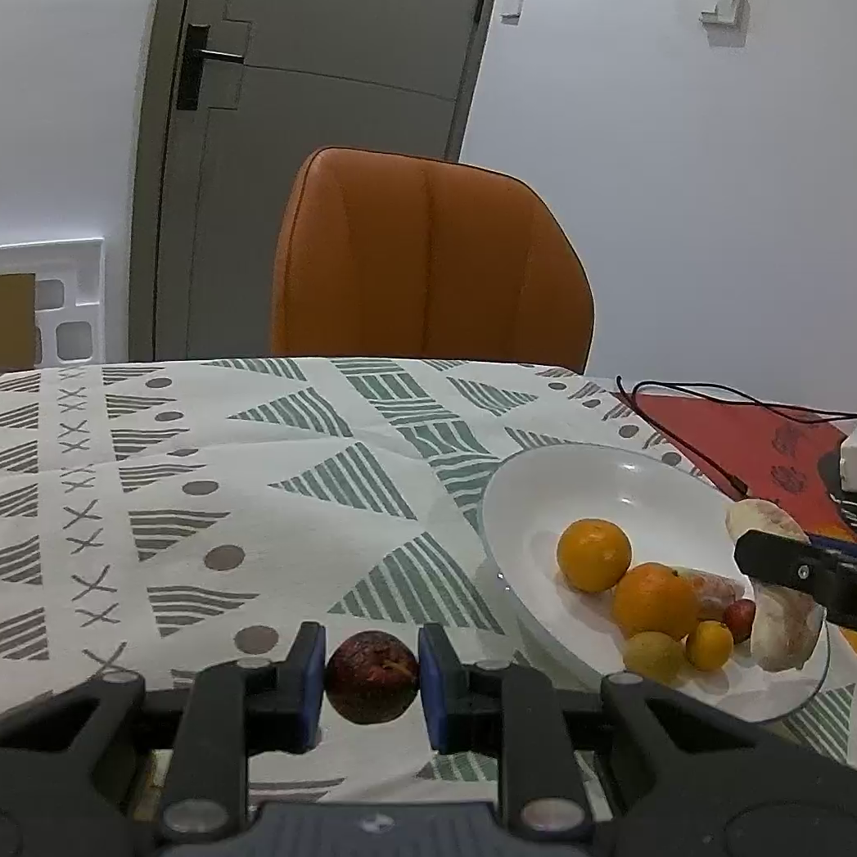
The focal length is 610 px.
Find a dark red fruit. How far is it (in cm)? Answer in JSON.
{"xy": [370, 680], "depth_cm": 12.6}
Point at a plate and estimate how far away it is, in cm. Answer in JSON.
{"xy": [669, 513], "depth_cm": 34.4}
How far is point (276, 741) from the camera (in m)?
0.095
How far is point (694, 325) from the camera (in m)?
0.953
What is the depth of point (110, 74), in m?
1.113
